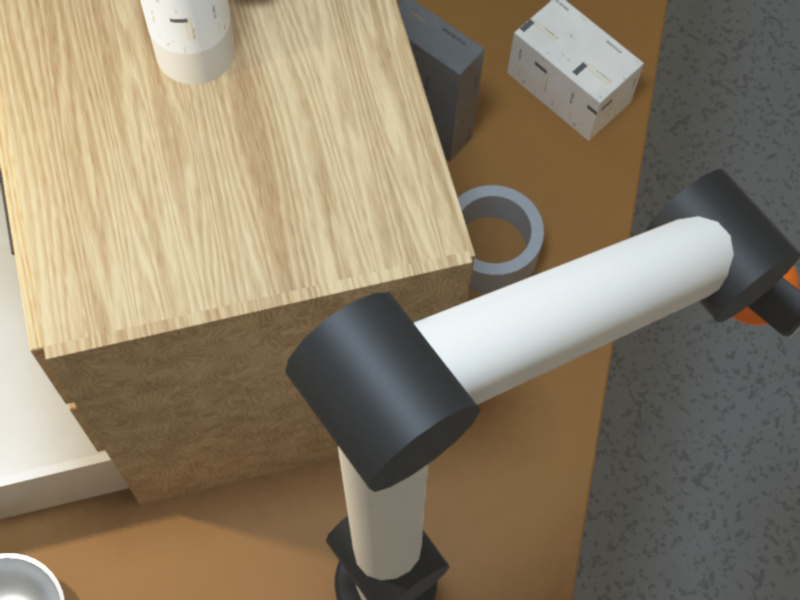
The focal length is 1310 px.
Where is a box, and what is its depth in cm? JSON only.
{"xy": [574, 67], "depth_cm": 136.0}
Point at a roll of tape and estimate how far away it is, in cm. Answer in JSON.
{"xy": [517, 216], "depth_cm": 135.0}
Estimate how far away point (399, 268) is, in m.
0.918
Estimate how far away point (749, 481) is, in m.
2.246
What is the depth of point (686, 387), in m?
2.311
